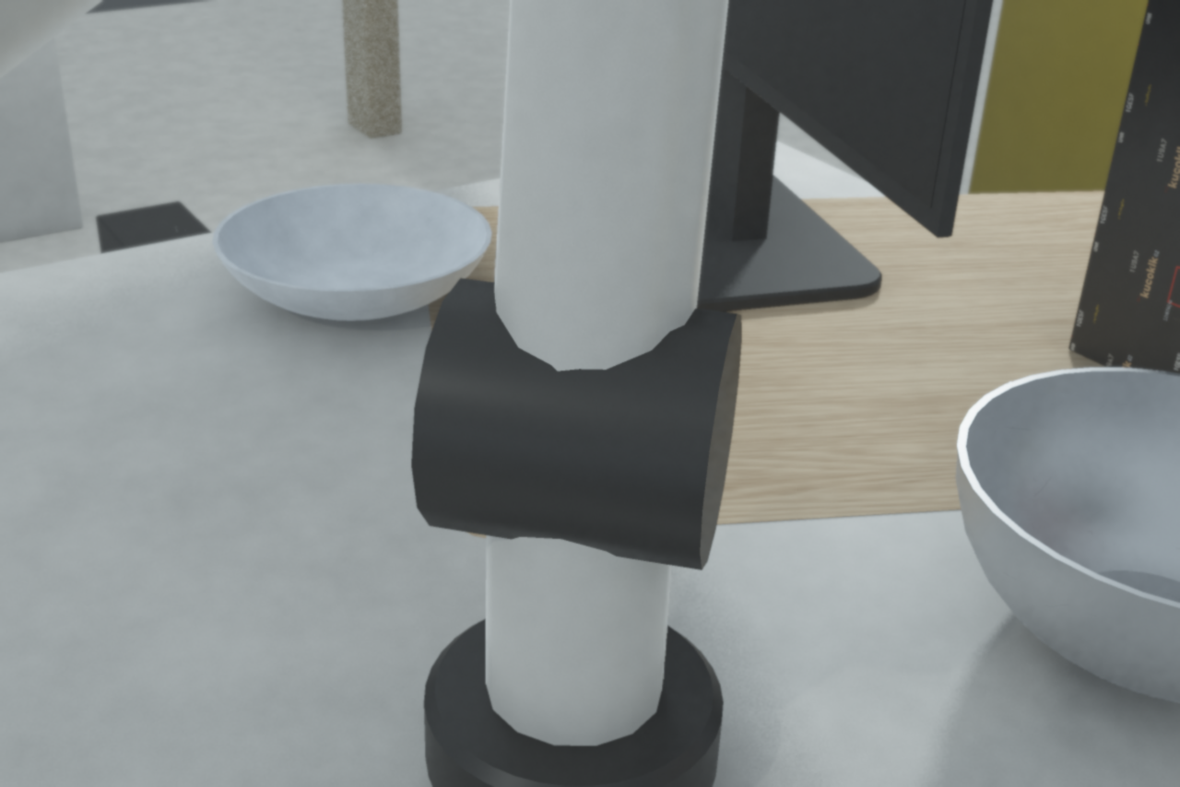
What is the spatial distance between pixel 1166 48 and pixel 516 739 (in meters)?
0.51

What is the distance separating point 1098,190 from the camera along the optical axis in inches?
110.19

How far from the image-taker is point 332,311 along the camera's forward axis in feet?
2.59

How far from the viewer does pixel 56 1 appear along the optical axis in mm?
162

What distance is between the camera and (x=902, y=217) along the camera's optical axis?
100.3 centimetres

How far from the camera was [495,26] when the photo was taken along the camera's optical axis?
492.3 centimetres

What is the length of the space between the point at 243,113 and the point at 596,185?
380.3cm

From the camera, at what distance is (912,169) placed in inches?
26.25

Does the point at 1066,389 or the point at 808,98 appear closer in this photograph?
the point at 1066,389

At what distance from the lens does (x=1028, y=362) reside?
32.00 inches

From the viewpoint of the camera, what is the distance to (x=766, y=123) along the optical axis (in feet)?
2.93

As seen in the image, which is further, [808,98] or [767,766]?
[808,98]

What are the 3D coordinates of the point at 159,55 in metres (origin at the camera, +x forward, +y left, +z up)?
(4.461, 1.370, 1.076)

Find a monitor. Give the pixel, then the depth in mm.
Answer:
(859,108), 712 mm

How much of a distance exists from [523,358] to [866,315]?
0.48m

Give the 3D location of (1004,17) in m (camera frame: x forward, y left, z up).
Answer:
(2.892, -0.856, 0.776)

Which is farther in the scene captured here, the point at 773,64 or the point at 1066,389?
the point at 773,64

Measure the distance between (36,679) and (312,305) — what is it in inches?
11.55
